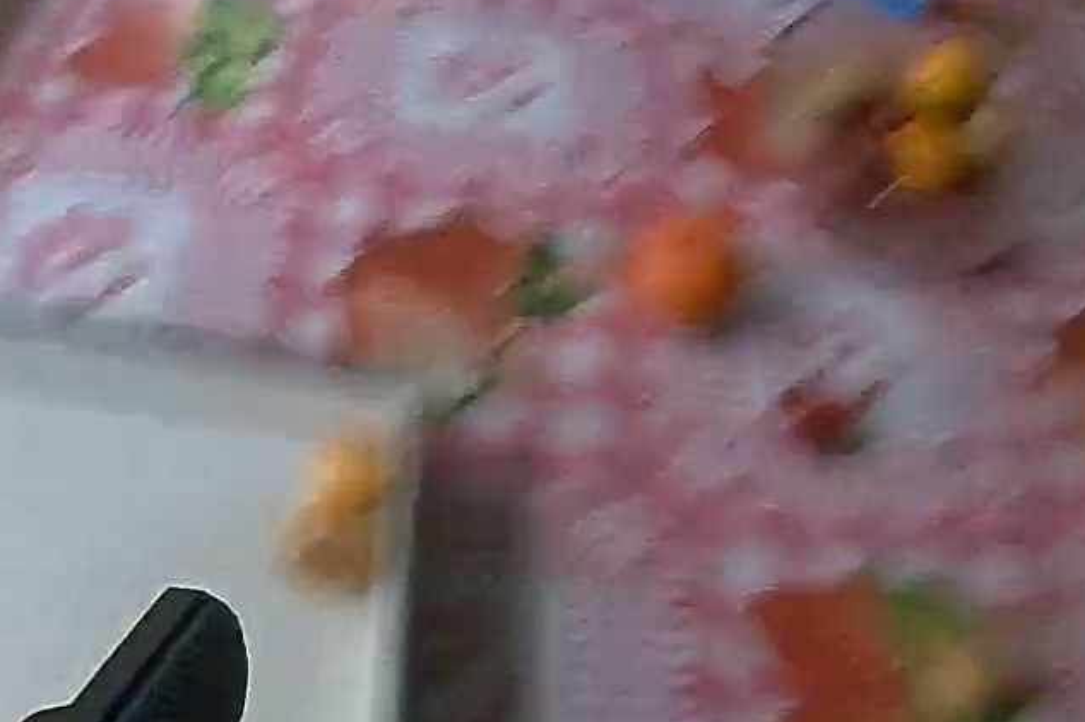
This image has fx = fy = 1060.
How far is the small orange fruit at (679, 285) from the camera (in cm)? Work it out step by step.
True span ≈ 3.6 cm
Edge pixels: (679, 214), (679, 325)
Span in the image = 325 - 214 = 111 px
Distance = focal length · true span / span in the image = 1060 · 3.6 / 111 = 34.4 cm
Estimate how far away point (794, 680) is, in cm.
27.7
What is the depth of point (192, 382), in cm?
26.3
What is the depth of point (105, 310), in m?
0.30
